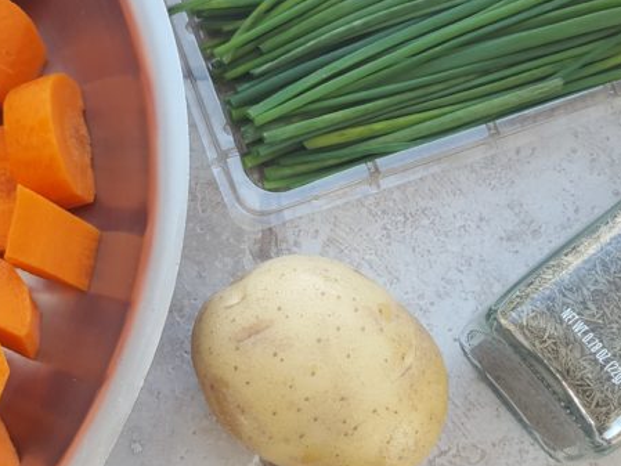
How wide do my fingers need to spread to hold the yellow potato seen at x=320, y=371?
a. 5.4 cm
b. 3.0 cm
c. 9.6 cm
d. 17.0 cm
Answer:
a
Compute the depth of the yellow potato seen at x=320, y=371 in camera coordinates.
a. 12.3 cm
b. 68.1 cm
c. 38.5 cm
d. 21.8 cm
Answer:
c
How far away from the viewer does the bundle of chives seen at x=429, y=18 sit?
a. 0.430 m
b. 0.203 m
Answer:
a
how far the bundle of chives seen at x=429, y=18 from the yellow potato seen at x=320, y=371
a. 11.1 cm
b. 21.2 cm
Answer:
a
